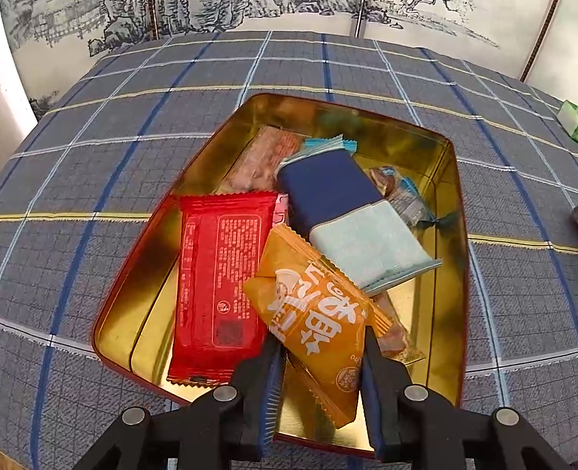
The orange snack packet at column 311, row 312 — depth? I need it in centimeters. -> Around 9.4 centimeters
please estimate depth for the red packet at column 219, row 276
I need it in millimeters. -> Around 166 millimeters
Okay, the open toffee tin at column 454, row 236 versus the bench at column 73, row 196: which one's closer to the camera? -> The open toffee tin
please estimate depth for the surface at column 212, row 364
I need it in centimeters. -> Around 15.4 centimeters
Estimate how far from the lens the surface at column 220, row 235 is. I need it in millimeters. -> Around 175 millimeters
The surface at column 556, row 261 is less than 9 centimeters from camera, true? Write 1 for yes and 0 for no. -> 0
